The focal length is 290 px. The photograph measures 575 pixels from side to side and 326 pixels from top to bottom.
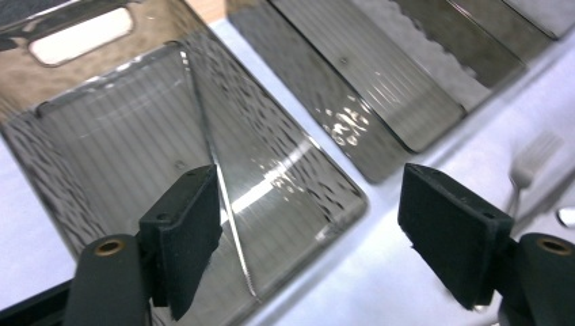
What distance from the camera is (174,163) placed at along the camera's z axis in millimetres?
261

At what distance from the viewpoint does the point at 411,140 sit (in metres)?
0.30

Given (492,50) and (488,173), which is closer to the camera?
(492,50)

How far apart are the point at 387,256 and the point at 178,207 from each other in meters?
0.22

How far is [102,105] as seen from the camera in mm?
277

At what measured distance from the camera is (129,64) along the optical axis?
29.7 cm

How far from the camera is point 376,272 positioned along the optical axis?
0.802ft

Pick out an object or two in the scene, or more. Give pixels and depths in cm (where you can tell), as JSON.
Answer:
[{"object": "chopstick", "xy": [217, 163]}, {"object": "bin floor", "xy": [122, 148], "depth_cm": 26.2}]

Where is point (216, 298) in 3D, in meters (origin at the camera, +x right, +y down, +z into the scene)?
(-0.053, 0.103, 0.223)

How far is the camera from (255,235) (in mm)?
244

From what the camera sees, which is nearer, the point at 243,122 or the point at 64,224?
the point at 64,224

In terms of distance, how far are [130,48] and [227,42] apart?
9.7 cm

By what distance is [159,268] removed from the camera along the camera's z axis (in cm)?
6.6

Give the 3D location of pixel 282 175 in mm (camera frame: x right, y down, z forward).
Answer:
(-3, 12, 267)

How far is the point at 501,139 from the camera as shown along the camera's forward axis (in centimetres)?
31.2

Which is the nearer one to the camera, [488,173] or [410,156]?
[410,156]

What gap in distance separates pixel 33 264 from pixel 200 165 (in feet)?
0.47

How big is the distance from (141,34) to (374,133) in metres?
0.24
